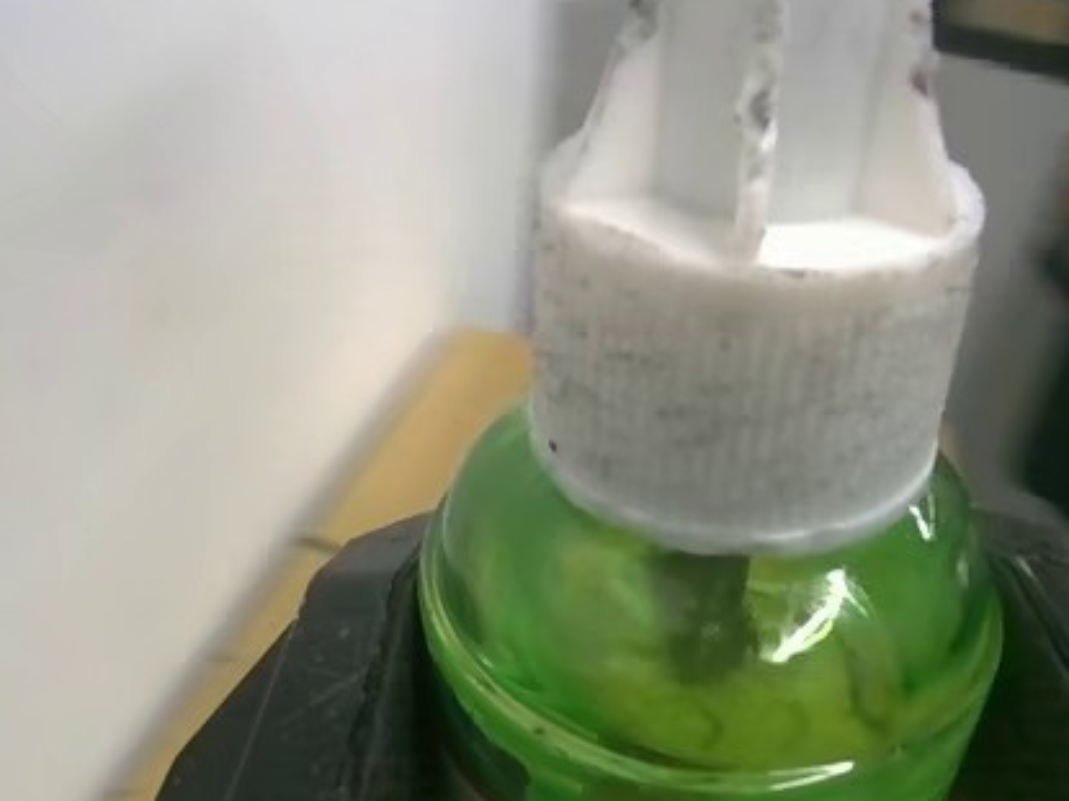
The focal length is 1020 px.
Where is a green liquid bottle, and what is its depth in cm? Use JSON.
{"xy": [704, 750], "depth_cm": 6.2}
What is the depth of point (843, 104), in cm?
5.6
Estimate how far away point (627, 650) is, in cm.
6.2
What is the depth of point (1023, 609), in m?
0.069
